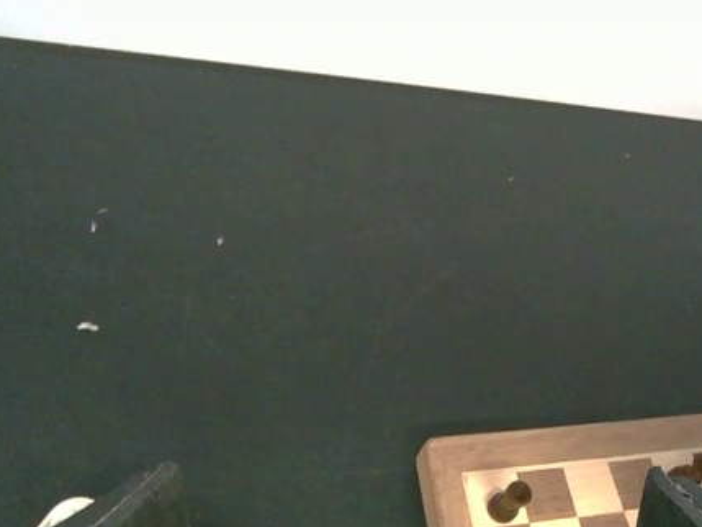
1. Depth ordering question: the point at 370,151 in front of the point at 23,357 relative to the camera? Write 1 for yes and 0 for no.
0
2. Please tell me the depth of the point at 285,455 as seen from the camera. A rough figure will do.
38 cm.
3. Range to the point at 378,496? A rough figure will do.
37 cm.
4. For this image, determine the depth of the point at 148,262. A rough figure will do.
45 cm.
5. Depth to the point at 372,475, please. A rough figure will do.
38 cm.
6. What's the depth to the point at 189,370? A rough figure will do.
41 cm.
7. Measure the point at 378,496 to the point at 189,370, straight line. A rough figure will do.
14 cm.
